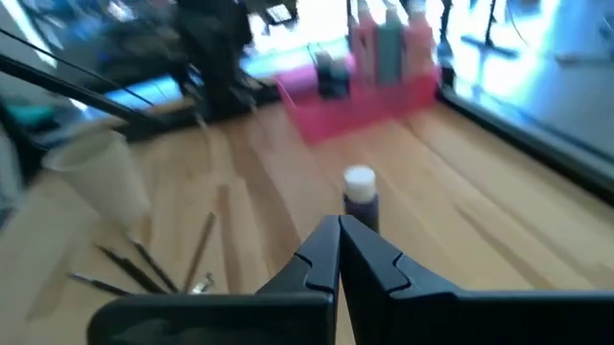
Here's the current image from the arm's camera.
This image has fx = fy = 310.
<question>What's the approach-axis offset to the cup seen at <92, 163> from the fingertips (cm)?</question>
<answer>About 23.5 cm</answer>
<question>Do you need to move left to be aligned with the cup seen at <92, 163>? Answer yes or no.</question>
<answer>Yes</answer>
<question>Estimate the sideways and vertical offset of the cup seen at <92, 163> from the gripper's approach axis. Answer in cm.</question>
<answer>Left 26.1 cm, down 5.7 cm</answer>
